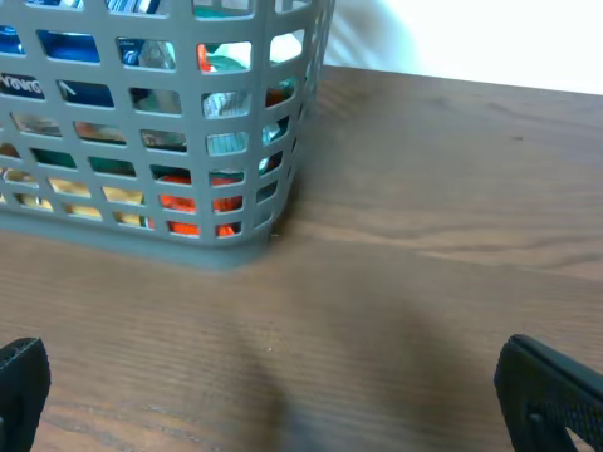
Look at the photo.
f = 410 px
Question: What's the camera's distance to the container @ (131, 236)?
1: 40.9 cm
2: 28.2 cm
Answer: 2

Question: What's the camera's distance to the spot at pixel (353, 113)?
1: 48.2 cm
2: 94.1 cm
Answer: 1

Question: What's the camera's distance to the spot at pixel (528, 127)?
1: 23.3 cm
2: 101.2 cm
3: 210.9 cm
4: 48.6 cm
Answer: 4

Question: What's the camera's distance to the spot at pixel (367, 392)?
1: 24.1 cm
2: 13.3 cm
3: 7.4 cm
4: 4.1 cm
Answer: 1

